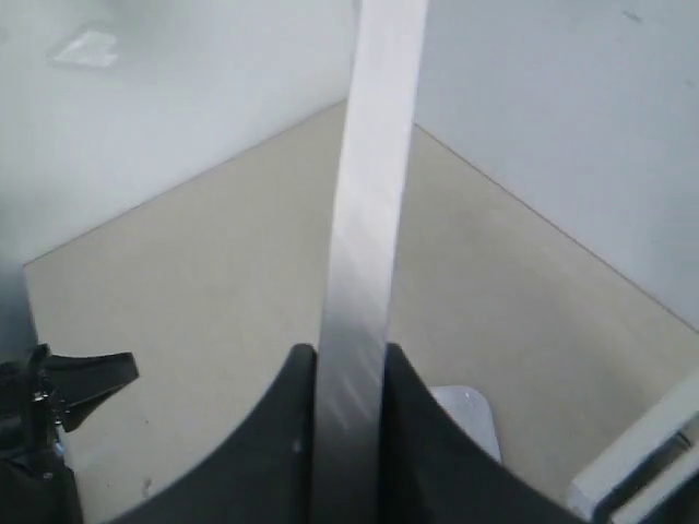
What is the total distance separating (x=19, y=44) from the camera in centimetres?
71.0

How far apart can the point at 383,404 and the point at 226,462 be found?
0.101ft

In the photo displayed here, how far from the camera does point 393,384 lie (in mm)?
96

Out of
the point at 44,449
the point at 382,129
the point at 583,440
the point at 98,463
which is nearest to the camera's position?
the point at 382,129

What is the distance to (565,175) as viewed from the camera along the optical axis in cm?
69.0

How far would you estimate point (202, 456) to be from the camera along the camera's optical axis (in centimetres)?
62.9

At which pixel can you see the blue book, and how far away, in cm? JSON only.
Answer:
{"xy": [371, 163], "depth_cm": 9.2}

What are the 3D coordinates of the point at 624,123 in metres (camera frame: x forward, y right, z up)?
(0.566, 0.288, 0.121)

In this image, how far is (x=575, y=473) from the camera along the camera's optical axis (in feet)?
1.812

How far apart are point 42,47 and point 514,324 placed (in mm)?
721

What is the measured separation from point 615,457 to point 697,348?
0.339m

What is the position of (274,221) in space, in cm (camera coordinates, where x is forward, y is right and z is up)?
(88.3, -12.0, 3.1)

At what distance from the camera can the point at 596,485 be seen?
0.352 m

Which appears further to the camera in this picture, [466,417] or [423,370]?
[423,370]

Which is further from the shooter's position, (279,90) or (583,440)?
(279,90)

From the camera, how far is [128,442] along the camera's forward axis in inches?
25.90

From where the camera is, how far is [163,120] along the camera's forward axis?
89.3 cm

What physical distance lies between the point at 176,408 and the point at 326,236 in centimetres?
32.4
